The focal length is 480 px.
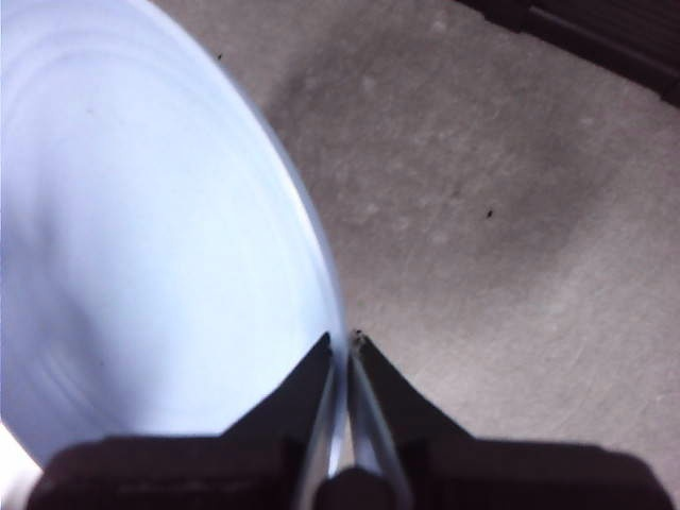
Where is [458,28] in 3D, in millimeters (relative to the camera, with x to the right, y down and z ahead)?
(69, -141, 302)

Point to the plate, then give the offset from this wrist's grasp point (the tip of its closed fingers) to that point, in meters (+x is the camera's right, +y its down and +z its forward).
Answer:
[139, 244], offset (-0.070, -0.029, 0.028)

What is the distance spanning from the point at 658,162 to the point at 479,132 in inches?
4.03

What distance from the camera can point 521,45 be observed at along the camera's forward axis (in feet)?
0.96

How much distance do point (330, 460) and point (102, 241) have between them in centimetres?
11.2

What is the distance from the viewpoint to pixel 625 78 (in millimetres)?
280

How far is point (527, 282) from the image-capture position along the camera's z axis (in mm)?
300

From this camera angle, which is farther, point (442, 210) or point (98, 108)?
point (442, 210)

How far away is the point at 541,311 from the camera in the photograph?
0.30m

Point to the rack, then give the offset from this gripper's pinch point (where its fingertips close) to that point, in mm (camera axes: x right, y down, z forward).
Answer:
(595, 36), offset (136, -146, 131)

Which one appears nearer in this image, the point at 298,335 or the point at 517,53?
the point at 298,335

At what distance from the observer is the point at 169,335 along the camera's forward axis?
16.8cm

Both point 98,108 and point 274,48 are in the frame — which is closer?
point 98,108

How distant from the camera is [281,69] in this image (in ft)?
1.08

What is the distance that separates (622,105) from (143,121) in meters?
0.27

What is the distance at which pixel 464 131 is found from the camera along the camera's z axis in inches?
11.98

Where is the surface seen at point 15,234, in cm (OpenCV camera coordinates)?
(-12.6, -0.7, 18.2)

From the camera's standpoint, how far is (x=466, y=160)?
30.5 centimetres

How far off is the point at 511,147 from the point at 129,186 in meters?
0.23
